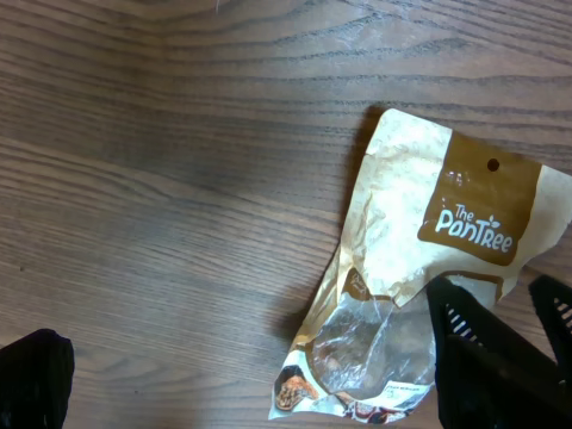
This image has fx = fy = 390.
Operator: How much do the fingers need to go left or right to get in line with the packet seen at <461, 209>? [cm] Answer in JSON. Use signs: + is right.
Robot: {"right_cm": 12.9}
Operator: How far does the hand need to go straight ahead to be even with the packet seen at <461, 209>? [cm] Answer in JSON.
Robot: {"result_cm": 14.2}
